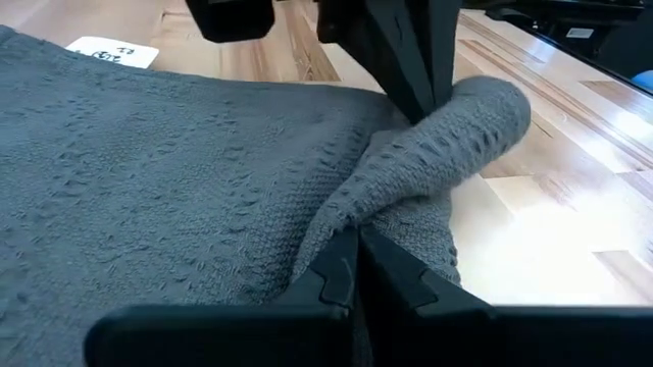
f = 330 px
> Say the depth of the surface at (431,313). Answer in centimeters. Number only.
5.6
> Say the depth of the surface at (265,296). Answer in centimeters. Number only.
10.6
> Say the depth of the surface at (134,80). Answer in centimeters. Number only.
19.9
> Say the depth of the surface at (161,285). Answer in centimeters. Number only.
10.7
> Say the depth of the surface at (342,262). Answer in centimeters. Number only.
7.6
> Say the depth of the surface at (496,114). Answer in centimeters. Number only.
12.2
